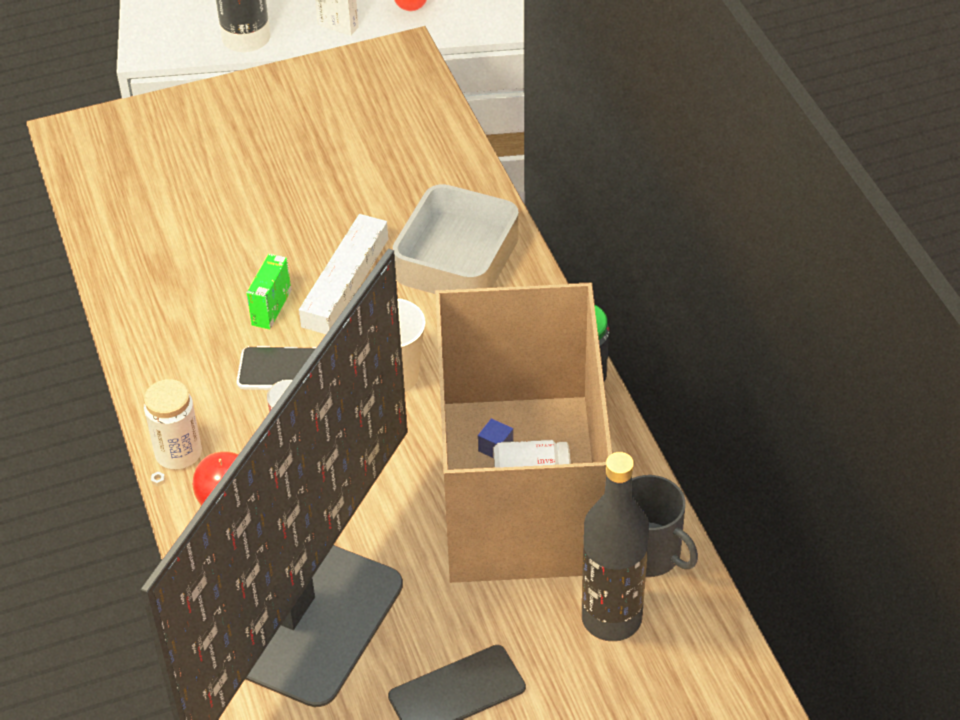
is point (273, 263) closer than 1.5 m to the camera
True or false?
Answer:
false
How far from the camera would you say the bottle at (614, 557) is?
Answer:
2.25 m
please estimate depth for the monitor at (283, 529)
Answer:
2.22 m
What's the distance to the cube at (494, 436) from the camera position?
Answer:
2.55 m
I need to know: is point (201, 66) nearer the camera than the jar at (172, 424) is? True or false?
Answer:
false
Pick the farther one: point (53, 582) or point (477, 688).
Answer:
point (53, 582)
